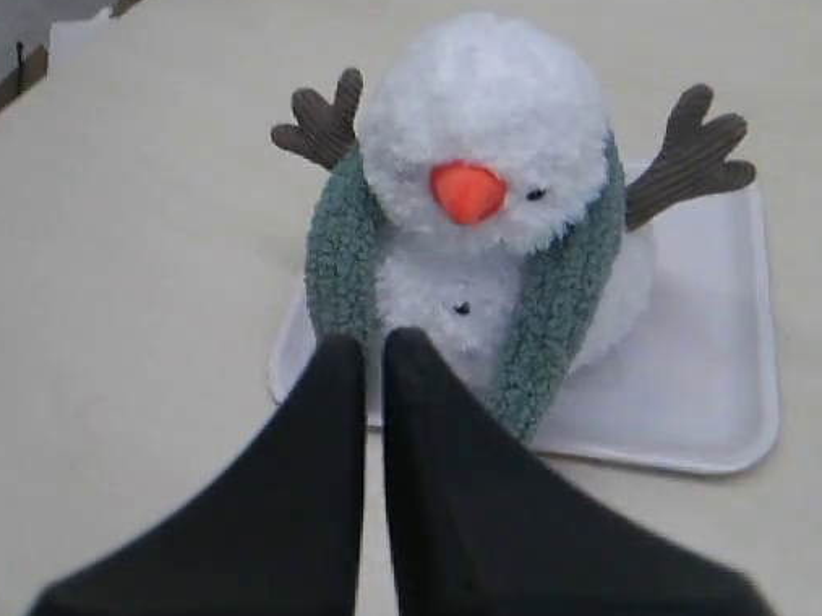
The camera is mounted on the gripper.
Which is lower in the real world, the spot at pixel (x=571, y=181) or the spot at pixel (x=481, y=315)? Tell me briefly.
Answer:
It's the spot at pixel (x=481, y=315).
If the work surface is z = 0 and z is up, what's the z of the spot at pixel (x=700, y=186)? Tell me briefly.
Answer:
Its height is 4.1 in.
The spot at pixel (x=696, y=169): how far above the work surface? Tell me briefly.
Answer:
It's 4.5 in up.
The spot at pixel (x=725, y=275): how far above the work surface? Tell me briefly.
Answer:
It's 0.0 in up.
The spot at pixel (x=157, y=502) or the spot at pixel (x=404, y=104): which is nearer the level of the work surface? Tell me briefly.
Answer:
The spot at pixel (x=157, y=502) is lower.
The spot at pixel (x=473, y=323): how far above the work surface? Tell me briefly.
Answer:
It's 3.1 in up.
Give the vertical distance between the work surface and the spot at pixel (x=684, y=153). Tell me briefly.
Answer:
Its height is 4.7 in.
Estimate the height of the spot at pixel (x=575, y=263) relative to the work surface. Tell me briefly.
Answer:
It's 4.5 in up.
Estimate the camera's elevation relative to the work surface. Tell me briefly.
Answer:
It's 15.3 in up.
